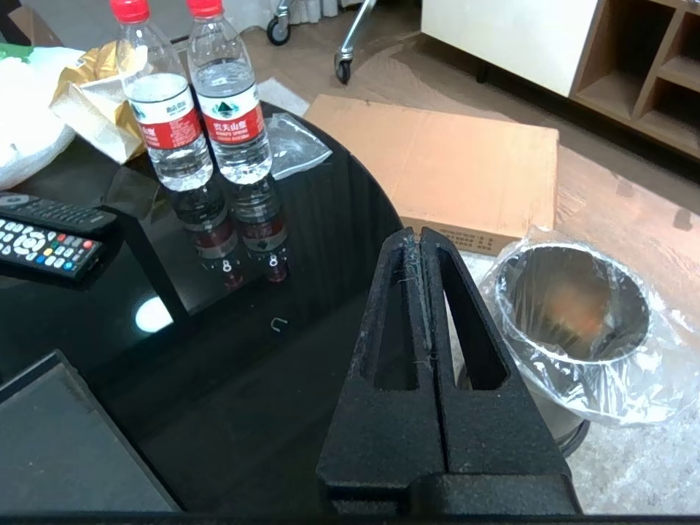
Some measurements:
Query: Can you tell how far the point at (12, 27) is from the camera?
(1) 65.5 in (2) 95.9 in (3) 140.4 in (4) 44.7 in
Result: 1
Query: Which one is farther, camera-wise: the point at (485, 133) or the point at (200, 222)?
(1) the point at (485, 133) (2) the point at (200, 222)
Result: 1
Query: Which has the larger depth value, the point at (64, 467) or the point at (462, 79)?
(1) the point at (462, 79) (2) the point at (64, 467)
Result: 1
Query: how far away is the point at (14, 371) from the camera in this shot
(1) 9.6 in (2) 16.9 in
Result: 2
Query: how far between the point at (200, 222) and the point at (485, 133)
(1) 81.2 in (2) 41.0 in (3) 318.2 in (4) 160.8 in
Result: 2
